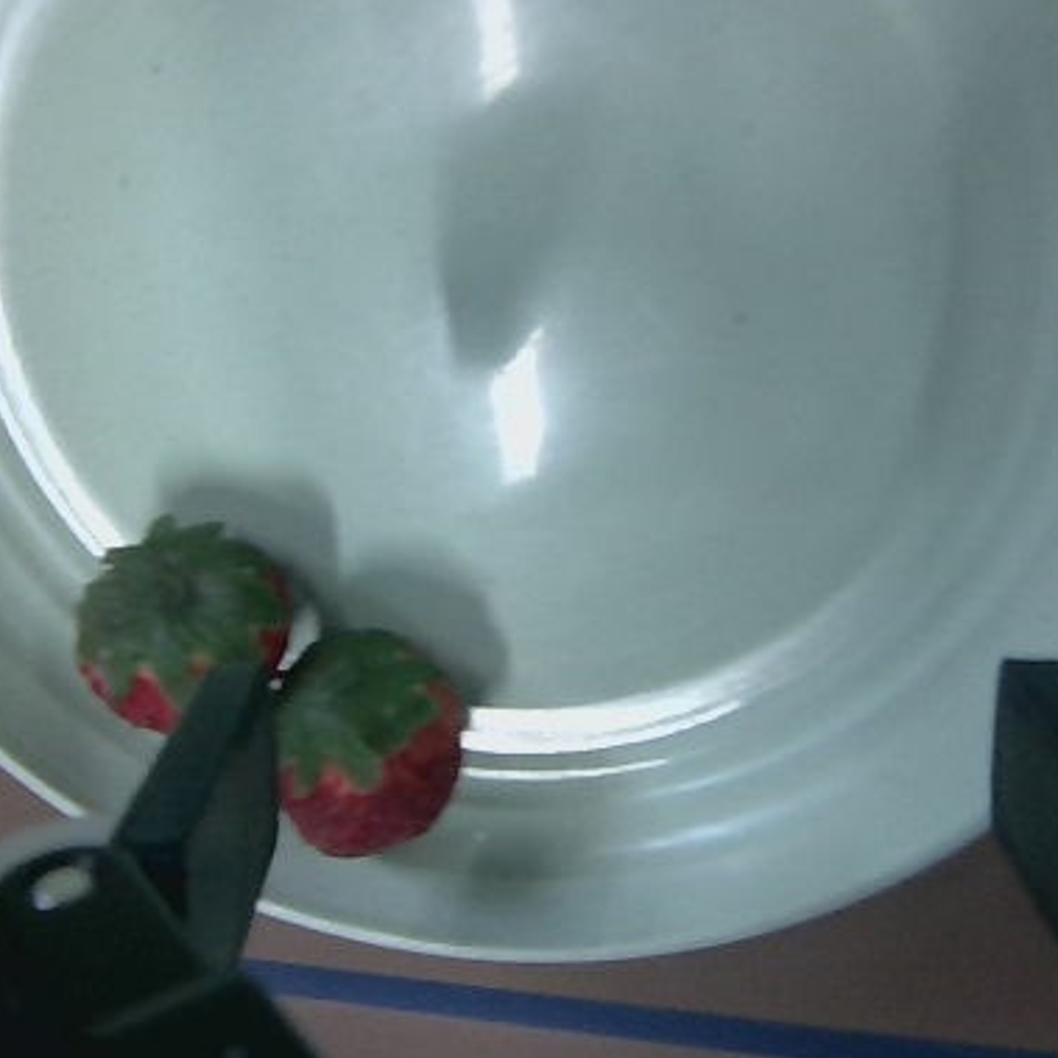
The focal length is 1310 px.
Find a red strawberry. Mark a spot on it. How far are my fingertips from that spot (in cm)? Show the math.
Where the fingertips would meet: at (633, 708), depth ≈ 15.9 cm
Red strawberry: at (369, 718), depth ≈ 19.4 cm
Forward = object depth − fingertip depth = 19.4 − 15.9 = 3.5 cm
Right of the fingertips ≈ -3.7 cm
Down from the fingertips ≈ 1.0 cm
Total distance = √(forward² + right² + down²) = √(3.5² + (-3.7)² + 1.0²) = 5.2 cm
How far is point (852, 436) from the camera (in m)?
0.178
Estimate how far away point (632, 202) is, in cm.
17.0
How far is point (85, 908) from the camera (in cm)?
9.8
